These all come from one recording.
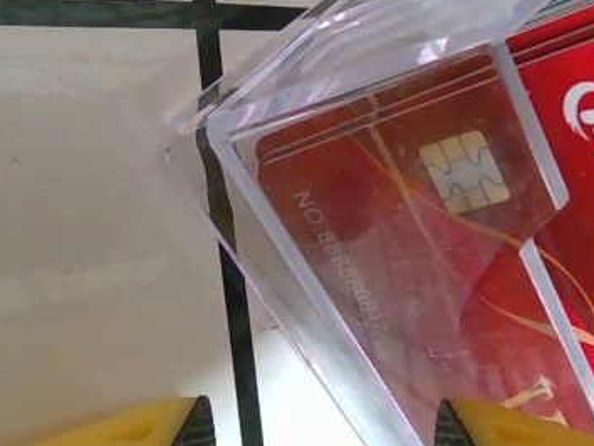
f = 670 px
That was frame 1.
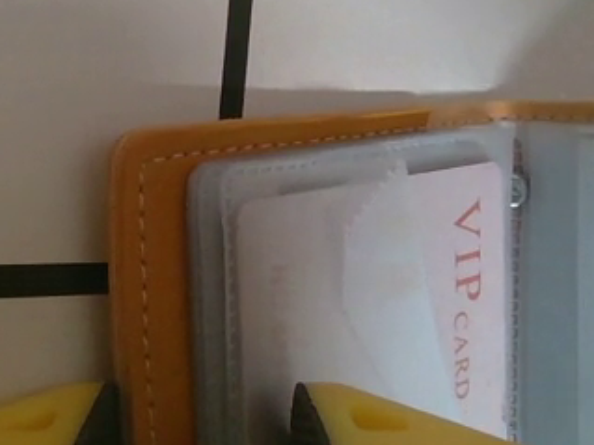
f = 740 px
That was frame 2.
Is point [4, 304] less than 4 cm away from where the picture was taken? Nope.
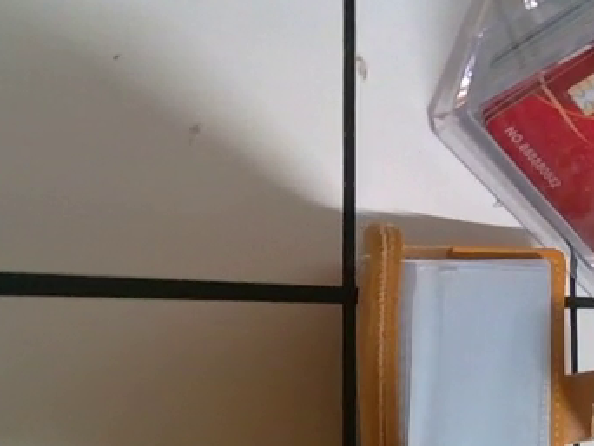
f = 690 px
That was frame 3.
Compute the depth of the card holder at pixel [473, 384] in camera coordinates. Maybe 16.5 cm.
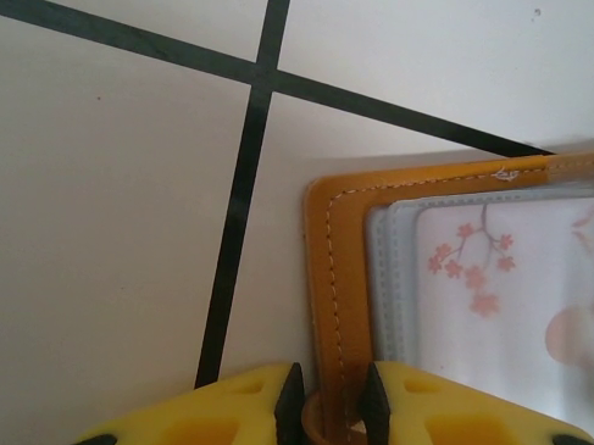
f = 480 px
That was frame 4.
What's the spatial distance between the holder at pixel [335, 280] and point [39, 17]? Approximately 6.4 cm.
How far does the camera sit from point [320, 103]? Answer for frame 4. The depth is 9.0 cm.
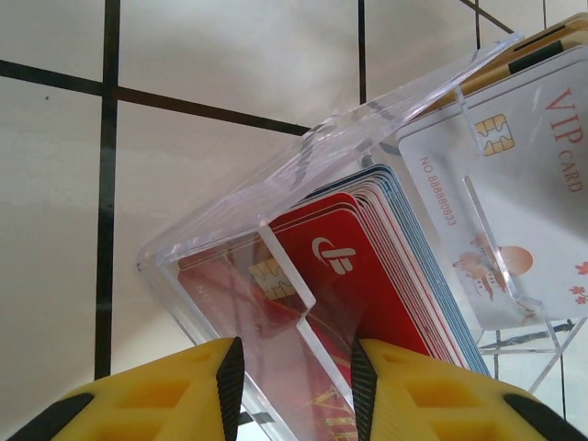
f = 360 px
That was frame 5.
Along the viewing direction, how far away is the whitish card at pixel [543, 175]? It's roughly 10.7 cm from the lens.
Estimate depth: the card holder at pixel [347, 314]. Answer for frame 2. About 10.3 cm.
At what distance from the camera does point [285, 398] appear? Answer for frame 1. Roughly 11.1 cm from the viewpoint.
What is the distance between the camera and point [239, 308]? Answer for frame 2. 9.2 cm or so.
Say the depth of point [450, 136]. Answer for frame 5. About 11.4 cm from the camera.
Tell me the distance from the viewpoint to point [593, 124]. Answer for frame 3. Close to 17.9 cm.
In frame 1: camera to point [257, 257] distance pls That's 10.6 cm.
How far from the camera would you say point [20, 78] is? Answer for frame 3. The depth is 12.2 cm.
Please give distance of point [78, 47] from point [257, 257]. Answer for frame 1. roughly 4.1 cm
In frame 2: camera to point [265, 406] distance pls Estimated at 9.7 cm.
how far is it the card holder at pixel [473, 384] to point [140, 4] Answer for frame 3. About 11.3 cm.
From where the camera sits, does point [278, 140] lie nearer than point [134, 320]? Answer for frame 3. Nope.
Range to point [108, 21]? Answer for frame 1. Point [108, 21] sits about 8.9 cm away.
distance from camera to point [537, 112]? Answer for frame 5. Point [537, 112] sits about 10.2 cm away.
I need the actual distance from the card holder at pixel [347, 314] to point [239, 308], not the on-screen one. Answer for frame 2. About 1.8 cm, straight-line.
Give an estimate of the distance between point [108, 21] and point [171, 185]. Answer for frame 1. It's about 2.4 cm.
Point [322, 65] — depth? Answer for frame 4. 8.9 cm, roughly.
